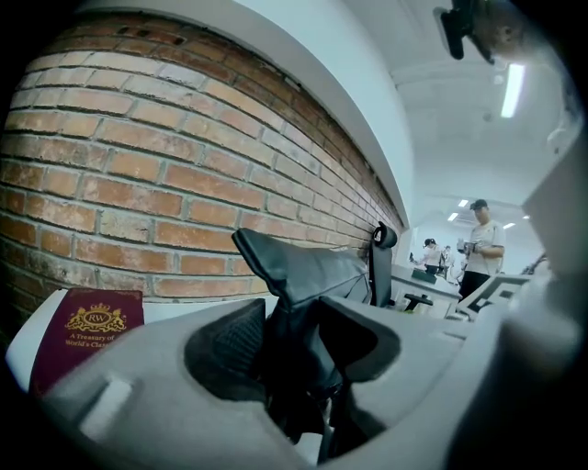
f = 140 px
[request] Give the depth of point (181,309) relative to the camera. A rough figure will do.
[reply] 24 centimetres
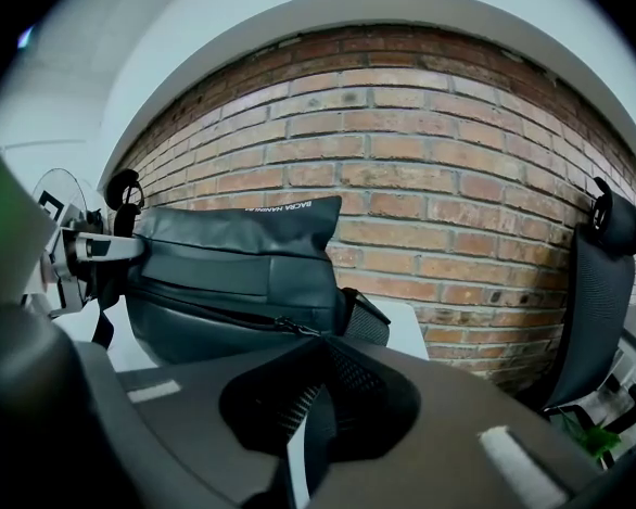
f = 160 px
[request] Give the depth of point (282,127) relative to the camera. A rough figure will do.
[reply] 33 centimetres
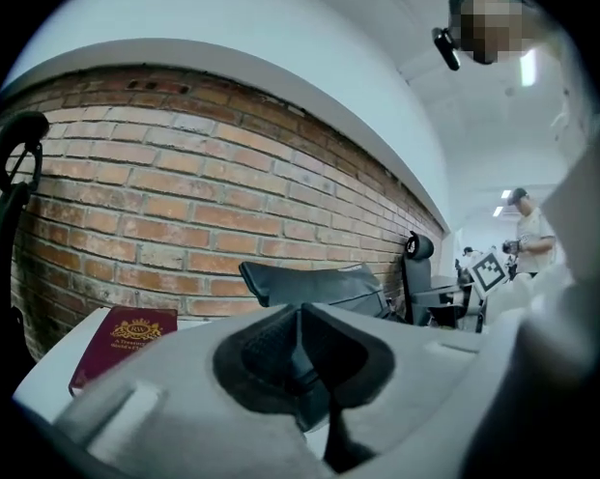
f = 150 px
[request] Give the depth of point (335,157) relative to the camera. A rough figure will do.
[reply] 51 centimetres
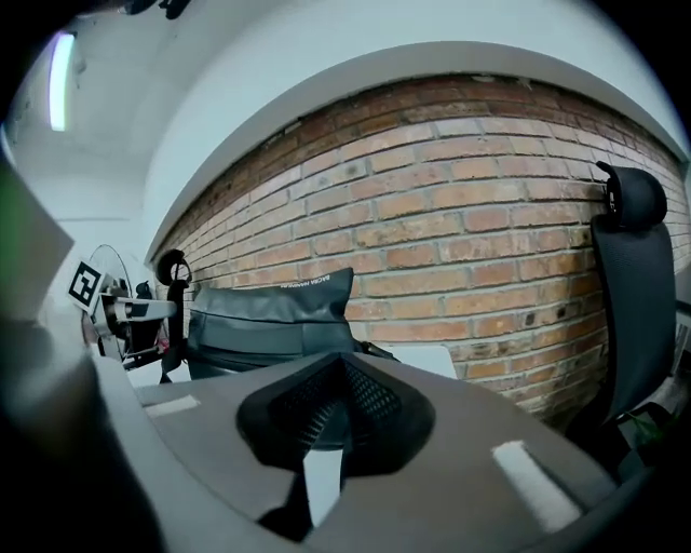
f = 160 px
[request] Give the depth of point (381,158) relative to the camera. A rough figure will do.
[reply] 34 centimetres
